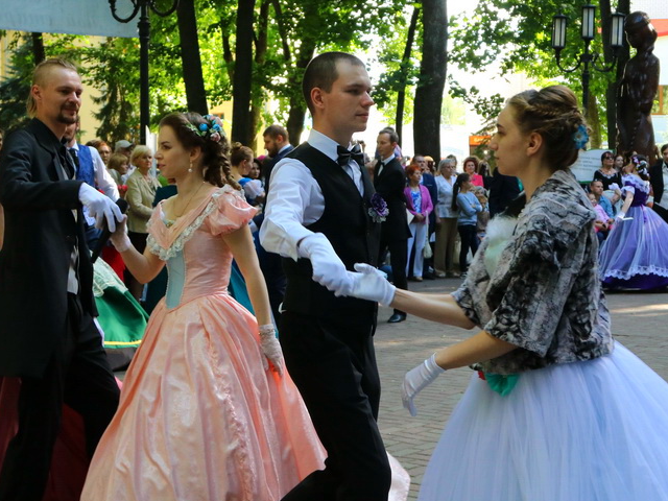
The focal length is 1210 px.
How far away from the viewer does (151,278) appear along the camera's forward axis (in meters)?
5.38

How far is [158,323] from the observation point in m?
5.11

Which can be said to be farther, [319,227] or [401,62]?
[401,62]

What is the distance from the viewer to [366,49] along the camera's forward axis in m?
29.5

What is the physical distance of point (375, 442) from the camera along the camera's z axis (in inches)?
168

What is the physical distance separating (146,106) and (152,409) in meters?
9.66

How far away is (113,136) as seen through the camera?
128 feet

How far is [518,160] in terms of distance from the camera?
3.39 meters

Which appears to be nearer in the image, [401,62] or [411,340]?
[411,340]

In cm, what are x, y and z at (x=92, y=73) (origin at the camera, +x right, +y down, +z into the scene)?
(-690, -505, 3454)

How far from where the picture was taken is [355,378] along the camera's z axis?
13.9 feet

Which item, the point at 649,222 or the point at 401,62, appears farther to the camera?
the point at 401,62

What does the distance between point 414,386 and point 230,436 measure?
151cm

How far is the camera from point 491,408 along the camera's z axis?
3323 mm

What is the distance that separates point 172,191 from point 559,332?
6.81 m

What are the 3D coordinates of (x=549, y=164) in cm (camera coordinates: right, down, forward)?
(60, -24, 338)

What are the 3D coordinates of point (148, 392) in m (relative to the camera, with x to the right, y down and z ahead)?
(-0.76, 0.58, 4.91)

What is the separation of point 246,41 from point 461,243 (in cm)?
521

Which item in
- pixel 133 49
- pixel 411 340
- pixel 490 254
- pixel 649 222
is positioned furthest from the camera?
pixel 133 49

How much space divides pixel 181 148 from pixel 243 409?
3.80 feet

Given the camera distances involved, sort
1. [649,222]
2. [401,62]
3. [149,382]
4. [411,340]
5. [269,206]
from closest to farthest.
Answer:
[269,206] → [149,382] → [411,340] → [649,222] → [401,62]

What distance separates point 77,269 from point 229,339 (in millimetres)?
855

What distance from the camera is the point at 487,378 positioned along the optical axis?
3.32 m
